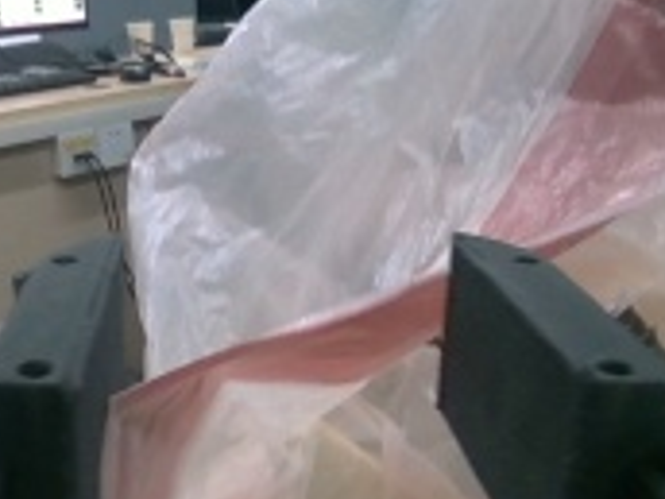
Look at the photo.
How far does point [260, 268] lie from the point of view of this shot?
Answer: The range from the camera to point [260, 268] is 0.179 m.
am i right that point [141, 36] is further from camera than point [137, 5]
(Y/N)
Answer: N
What depth would a depth sensor at the camera report for point [639, 493]?
Answer: From the viewpoint of this photo, point [639, 493] is 0.081 m away.
Note to self: check how much farther point [365, 152] is from the camera than point [272, 381].
Answer: Point [365, 152] is more remote from the camera than point [272, 381] by 0.042 m.
Estimate the camera's range to point [303, 226].
Answer: The distance from the camera to point [303, 226] comes out to 0.184 m.
